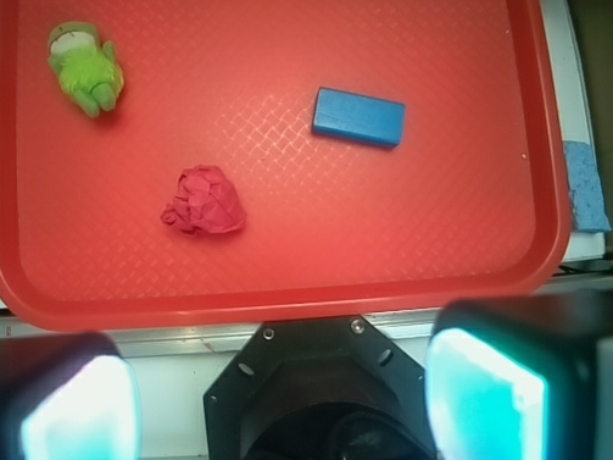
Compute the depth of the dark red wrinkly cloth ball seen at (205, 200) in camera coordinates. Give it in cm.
23.5 centimeters
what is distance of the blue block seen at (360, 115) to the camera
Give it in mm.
269 millimeters
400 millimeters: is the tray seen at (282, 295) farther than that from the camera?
Nope
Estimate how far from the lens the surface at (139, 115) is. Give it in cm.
27.4 centimeters
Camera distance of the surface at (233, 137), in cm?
27.7 centimeters
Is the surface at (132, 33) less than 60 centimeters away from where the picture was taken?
Yep
